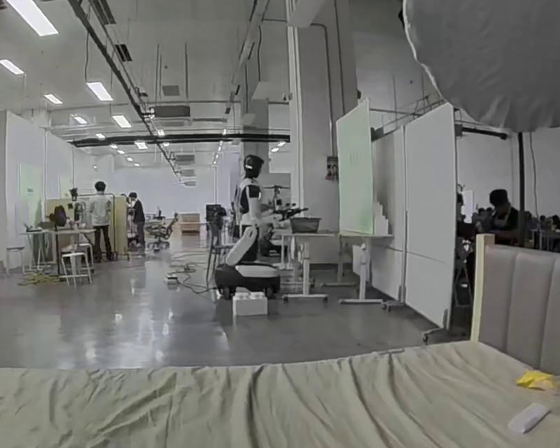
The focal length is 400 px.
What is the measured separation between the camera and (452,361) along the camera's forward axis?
1159 millimetres

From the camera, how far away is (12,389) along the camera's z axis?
836mm

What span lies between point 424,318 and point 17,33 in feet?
25.974

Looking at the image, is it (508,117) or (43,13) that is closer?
(508,117)

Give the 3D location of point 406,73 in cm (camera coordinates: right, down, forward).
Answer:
(249.6, -292.2, 730.5)

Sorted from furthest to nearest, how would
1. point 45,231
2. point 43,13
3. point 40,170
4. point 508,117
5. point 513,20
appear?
point 40,170
point 45,231
point 43,13
point 508,117
point 513,20

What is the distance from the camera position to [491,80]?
127.6 cm

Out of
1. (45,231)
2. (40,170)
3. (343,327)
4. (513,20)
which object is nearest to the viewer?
(513,20)

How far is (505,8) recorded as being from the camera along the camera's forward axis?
1087mm

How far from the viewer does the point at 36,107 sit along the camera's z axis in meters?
6.893

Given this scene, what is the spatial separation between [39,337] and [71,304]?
1.188 meters

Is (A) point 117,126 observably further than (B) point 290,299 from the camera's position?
Yes

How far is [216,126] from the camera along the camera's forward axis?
25.989ft

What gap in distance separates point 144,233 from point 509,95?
262.70 inches

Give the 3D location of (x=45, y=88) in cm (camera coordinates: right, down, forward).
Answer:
(-458.0, -289.1, 689.3)

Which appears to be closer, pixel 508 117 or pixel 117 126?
pixel 508 117

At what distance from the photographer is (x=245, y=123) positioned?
7.739 metres

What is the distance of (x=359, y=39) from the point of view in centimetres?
705.7

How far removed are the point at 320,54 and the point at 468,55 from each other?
18.567 feet

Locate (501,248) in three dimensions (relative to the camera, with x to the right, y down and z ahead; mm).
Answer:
(759, 64, 1249)

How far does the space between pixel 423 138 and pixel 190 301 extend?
9.656 ft

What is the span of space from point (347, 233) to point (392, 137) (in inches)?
45.30

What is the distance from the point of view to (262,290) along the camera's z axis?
418.2 cm
